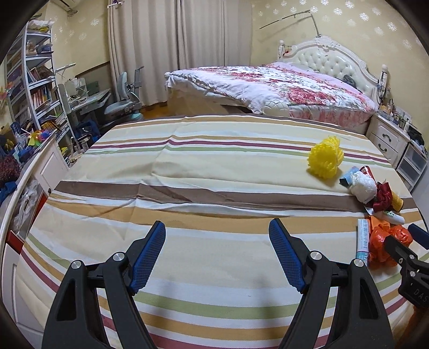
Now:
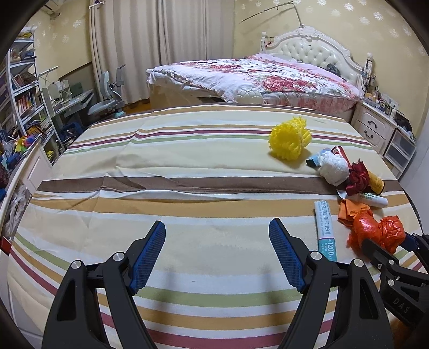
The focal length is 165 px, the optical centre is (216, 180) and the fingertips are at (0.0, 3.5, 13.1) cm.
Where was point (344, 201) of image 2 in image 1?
[370, 217]
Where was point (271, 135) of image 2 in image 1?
[310, 154]
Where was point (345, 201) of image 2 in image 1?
[370, 217]
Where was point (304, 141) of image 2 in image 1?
[339, 161]
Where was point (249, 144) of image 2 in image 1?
[287, 160]
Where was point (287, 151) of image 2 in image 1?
[325, 169]
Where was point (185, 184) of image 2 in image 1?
[233, 199]
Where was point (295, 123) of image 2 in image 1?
[331, 142]
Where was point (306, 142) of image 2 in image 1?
[340, 161]
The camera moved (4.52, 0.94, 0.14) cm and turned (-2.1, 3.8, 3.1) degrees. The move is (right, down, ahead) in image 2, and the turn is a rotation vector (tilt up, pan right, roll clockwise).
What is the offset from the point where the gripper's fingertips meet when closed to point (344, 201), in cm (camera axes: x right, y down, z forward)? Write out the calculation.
Match in image 1: (370, 217)
Lens distortion: too large to triangulate
Estimated depth ≈ 15.6 cm
Right of the camera ≈ 15.8 cm
Down from the camera ≈ 2.6 cm
From the fingertips = (right, down, depth) - fingertips = (15.8, 2.6, 15.6) - (0.0, 3.5, 13.1) = (15.8, -0.9, 2.5) cm
Between the fingers? no
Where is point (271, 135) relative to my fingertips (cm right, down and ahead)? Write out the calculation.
Match in image 1: (310, 154)
Lens distortion: too large to triangulate
Estimated depth ≈ 22.4 cm
Right of the camera ≈ 7.9 cm
Down from the camera ≈ -6.4 cm
From the fingertips = (right, down, depth) - fingertips = (7.9, -6.4, 22.4) - (0.0, 3.5, 13.1) = (7.9, -9.9, 9.3) cm
Between the fingers? no
